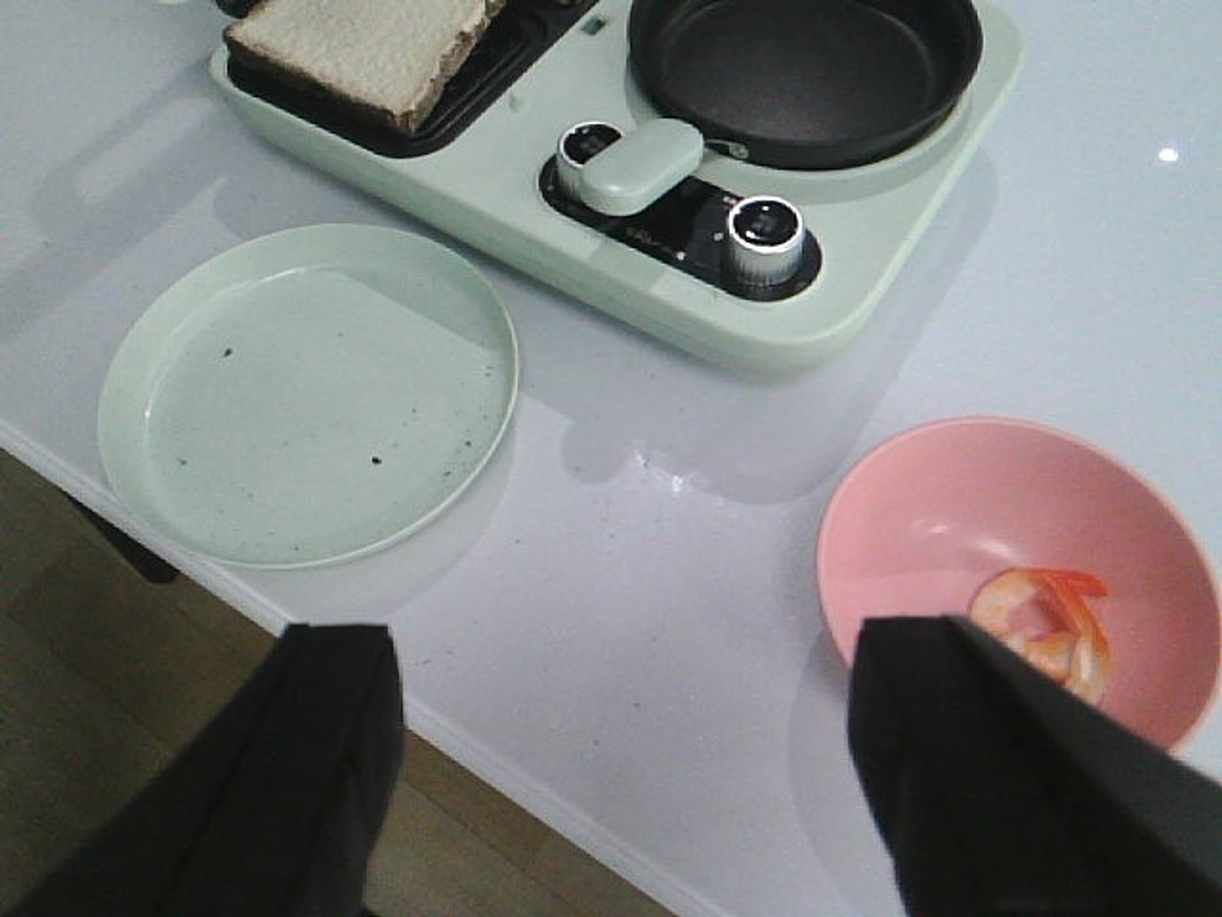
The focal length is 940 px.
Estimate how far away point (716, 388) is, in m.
0.438
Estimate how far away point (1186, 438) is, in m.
0.420
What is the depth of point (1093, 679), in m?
0.344
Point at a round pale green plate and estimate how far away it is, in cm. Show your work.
Location: (312, 392)
Opposite edges: (102, 396), (514, 396)
Apparent size = 514 - 102 = 412 px
Physical size ≈ 18.3 cm
Depth = focal length · physical size / apparent size = 940 · 18.3 / 412 = 41.8 cm
